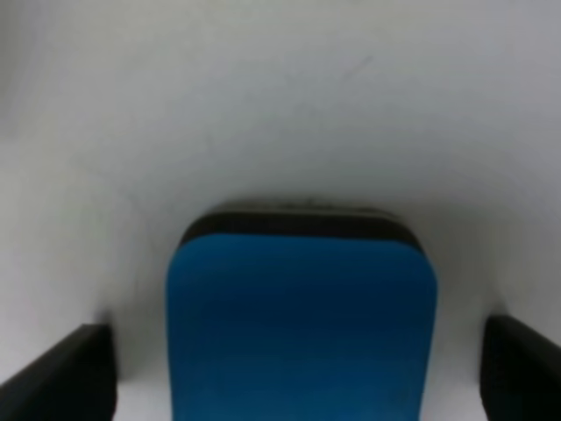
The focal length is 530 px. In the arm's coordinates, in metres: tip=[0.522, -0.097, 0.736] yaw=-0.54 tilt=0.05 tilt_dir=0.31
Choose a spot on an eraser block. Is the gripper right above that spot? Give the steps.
Eraser block: pixel (302, 325)
Going straight down, the gripper lands at: (300, 350)
Gap right in the picture ≈ -0.002 m
Gap up in the picture ≈ 0.016 m
Picture right, in the arm's axes = (cos(yaw), sin(yaw)) = (cos(-0.54), sin(-0.54)) = (0.858, -0.514)
Picture up, in the arm's axes = (-sin(yaw), cos(yaw)) = (0.514, 0.858)
Move = gap right * picture right + gap up * picture up = -0.002 * (0.858, -0.514) + 0.016 * (0.514, 0.858) = (0.007, 0.015) m
Target = tip + move = (0.522, -0.097) + (0.007, 0.015) = (0.529, -0.082) m
Distance to move = sqrt(0.007^2 + 0.015^2) = 0.017 m
Lined up (within 0.02 m)? 0.017 < 0.02, so yes
